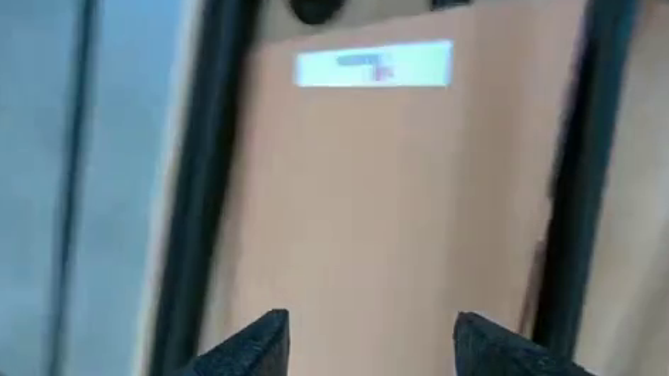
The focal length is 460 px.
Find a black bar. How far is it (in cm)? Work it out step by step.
Pixel: (184, 314)
Opposite edges: (176, 183), (224, 192)
Apparent size = √((224 - 176)² + (192 - 183)²) = 49 px
Physical size ≈ 2.8 cm
Depth = focal length · physical size / apparent size = 460 · 2.8 / 49 = 26.3 cm
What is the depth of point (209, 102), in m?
0.23
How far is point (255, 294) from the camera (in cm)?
25.1
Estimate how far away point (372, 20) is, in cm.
20.5
